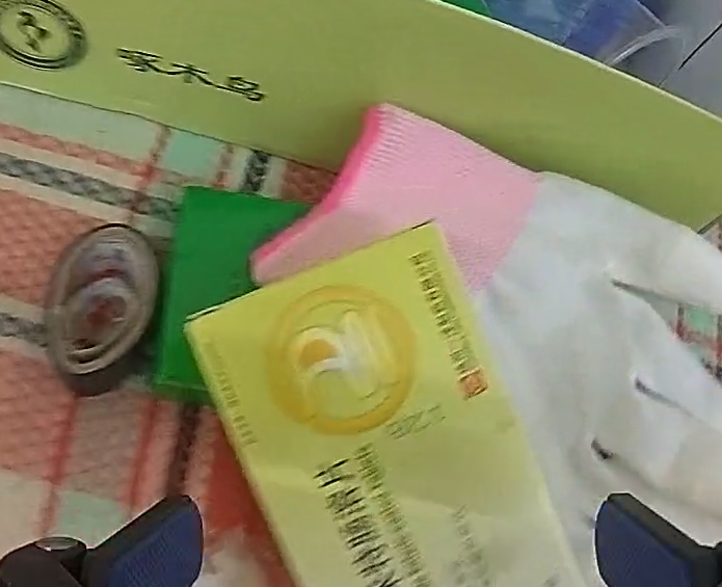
Does the camera see the yellow-green medicine box at (400, 455) from a shorter distance than the green packet at (213, 281)?
[a] Yes
[b] No
[a] Yes

Does the camera see the spot at pixel (124, 100) from a shorter distance than the open light-green box at (306, 49)?
[a] No
[b] Yes
[a] No

Does the camera see the tape roll at (103, 304) from a shorter distance than the spot at pixel (642, 67)?
[a] Yes
[b] No
[a] Yes

From the camera, how far is the pink cuff at (438, 190)?
[a] 218 millimeters
[b] 370 millimeters
[a] 218 millimeters

What's the camera depth reading for the spot at pixel (19, 41)?
[a] 1128 millimeters
[b] 208 millimeters
[c] 366 millimeters
[d] 642 millimeters
[b] 208 millimeters

how far between the spot at pixel (64, 159) and the green packet at (213, 281)
[a] 97 millimeters
[b] 68 millimeters
[b] 68 millimeters

I need to know if the spot at pixel (178, 350) is closer than 160 millimeters to the camera.
[a] Yes
[b] No
[b] No

What's the camera depth reading for the spot at pixel (64, 159)?
[a] 559 millimeters
[b] 228 millimeters
[c] 875 millimeters
[d] 357 millimeters
[b] 228 millimeters

